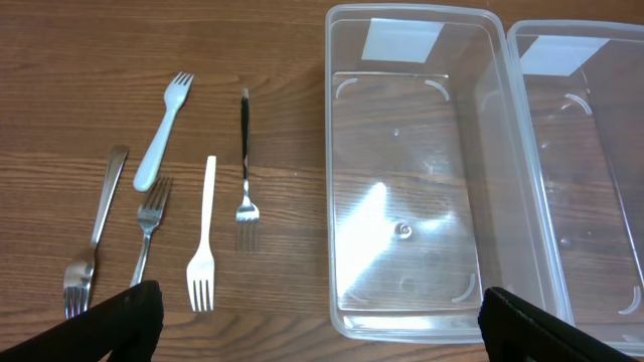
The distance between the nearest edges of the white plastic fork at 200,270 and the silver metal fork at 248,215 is 2.3 centimeters.
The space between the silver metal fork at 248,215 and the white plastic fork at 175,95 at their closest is 7.9 centimeters.
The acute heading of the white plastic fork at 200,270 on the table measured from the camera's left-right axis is 86°.
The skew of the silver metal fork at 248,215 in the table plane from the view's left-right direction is 88°.
